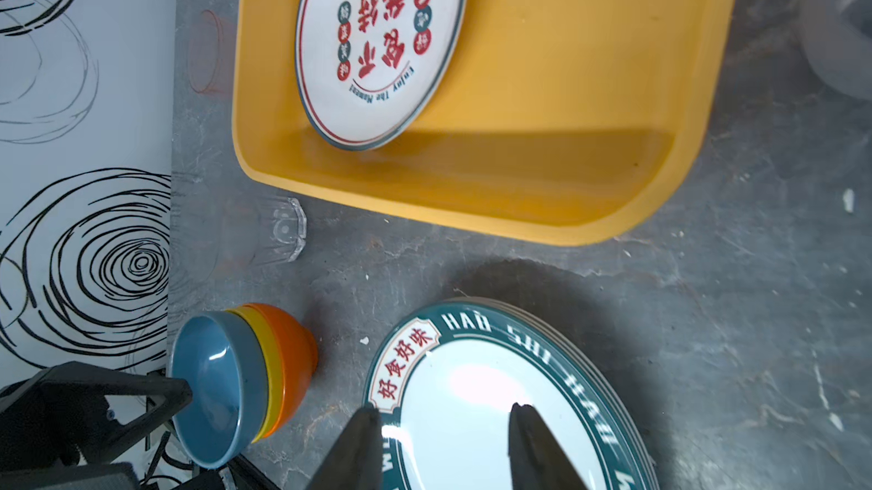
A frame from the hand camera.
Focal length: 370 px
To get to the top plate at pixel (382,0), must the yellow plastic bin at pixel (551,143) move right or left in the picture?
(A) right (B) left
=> B
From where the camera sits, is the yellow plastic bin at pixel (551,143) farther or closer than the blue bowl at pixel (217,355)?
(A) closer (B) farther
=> A
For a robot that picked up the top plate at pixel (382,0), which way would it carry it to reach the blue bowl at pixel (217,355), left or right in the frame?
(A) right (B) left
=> B
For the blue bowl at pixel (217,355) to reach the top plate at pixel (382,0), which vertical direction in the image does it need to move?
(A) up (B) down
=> A
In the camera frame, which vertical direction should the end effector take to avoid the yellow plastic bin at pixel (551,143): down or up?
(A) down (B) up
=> A
